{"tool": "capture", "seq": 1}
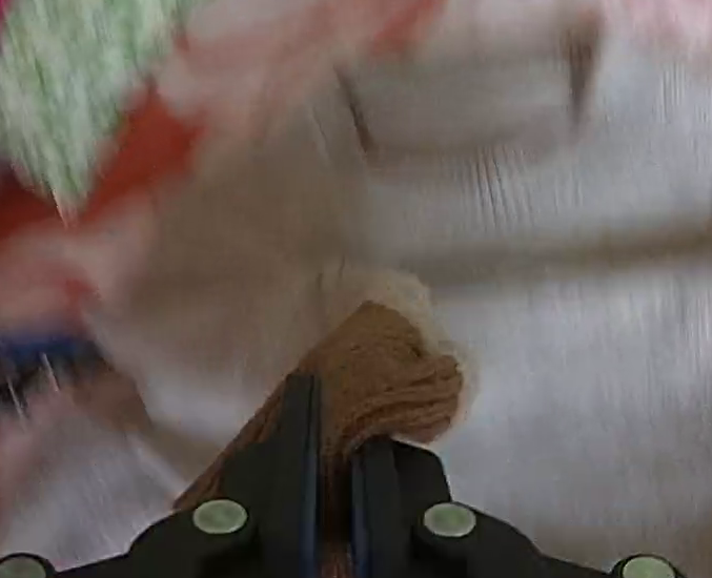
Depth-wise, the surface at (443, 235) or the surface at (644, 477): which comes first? the surface at (644, 477)
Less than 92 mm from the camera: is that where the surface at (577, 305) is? no
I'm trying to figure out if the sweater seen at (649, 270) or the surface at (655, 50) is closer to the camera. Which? the sweater seen at (649, 270)
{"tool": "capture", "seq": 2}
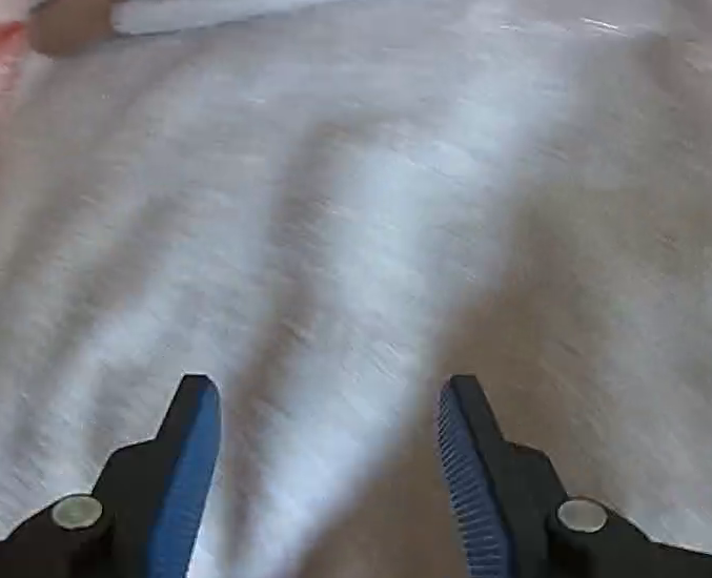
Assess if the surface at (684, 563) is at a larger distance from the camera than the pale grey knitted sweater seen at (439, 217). no
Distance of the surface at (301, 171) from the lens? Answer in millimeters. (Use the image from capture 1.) 342 mm
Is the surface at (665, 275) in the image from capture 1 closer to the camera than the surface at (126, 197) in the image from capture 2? yes
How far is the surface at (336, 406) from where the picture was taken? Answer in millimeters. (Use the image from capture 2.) 193 mm
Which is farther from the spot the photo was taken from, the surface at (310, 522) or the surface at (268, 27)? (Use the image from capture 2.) the surface at (268, 27)
